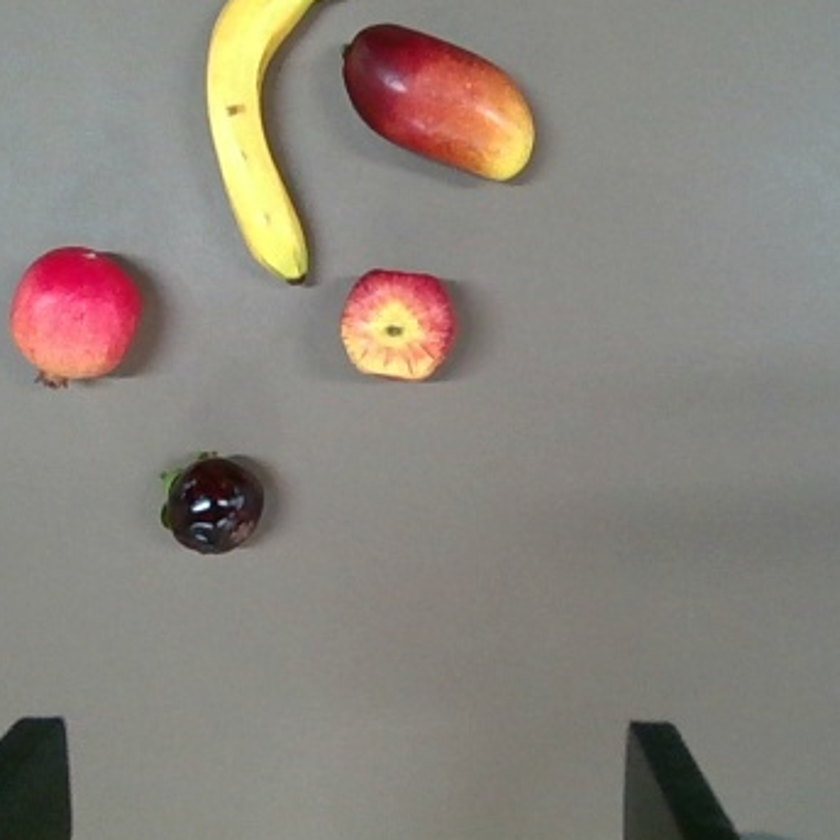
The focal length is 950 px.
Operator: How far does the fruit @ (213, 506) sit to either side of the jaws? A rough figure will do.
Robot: 11 cm left
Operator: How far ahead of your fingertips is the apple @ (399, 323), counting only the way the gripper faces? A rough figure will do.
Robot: About 39 cm
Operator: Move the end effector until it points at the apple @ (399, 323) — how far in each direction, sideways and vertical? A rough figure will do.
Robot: 1 cm right and 8 cm up
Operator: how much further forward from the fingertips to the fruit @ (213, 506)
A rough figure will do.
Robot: About 41 cm
